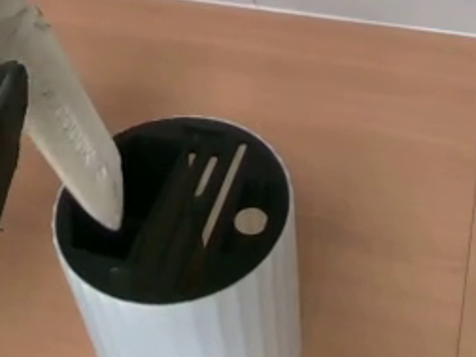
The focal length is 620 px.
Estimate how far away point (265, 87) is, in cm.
75.6
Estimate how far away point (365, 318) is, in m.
0.51
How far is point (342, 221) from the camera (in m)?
0.59
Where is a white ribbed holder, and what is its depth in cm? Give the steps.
Location: (201, 356)
Edge pixels: (95, 345), (297, 265)
Apparent size = √((297 - 95)² + (345 - 265)²) = 217 px
Actual size ≈ 13.2 cm
Depth = focal length × actual size / apparent size = 620 × 13.2 / 217 = 37.7 cm
